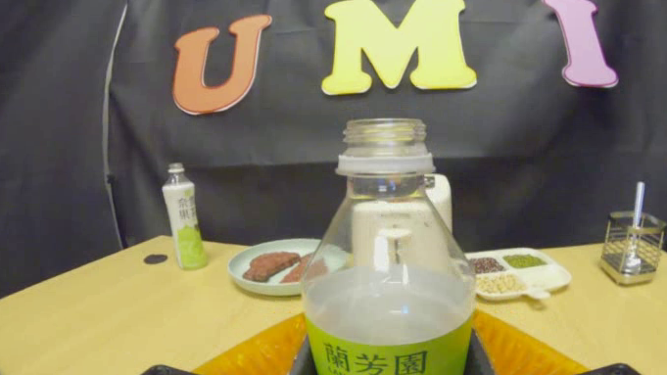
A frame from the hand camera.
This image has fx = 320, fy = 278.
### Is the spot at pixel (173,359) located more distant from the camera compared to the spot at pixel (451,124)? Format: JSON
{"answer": false}

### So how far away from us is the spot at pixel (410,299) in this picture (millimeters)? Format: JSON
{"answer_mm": 84}

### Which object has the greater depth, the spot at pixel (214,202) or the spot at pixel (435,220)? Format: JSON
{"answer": "spot at pixel (214,202)"}

